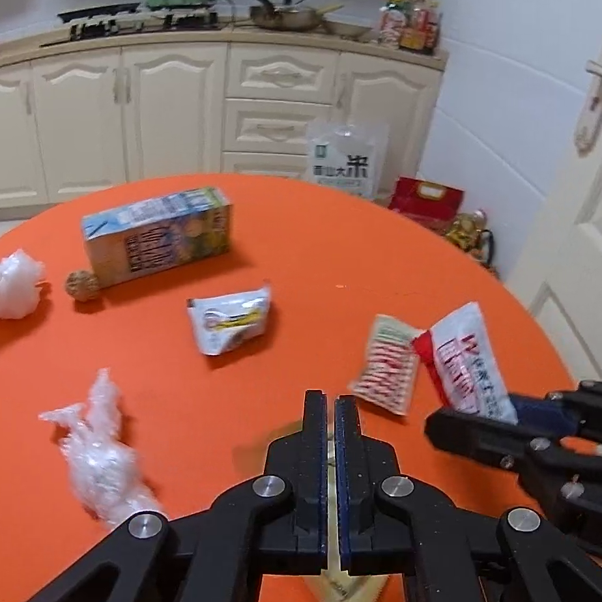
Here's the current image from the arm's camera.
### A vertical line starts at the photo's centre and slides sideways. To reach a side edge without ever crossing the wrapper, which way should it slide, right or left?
Left

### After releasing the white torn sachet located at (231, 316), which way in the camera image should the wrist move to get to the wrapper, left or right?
Right

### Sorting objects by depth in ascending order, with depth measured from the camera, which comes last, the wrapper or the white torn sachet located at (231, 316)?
The white torn sachet

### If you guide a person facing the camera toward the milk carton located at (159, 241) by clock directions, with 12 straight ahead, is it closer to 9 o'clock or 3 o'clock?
3 o'clock

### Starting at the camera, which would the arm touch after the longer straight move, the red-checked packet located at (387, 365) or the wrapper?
The red-checked packet

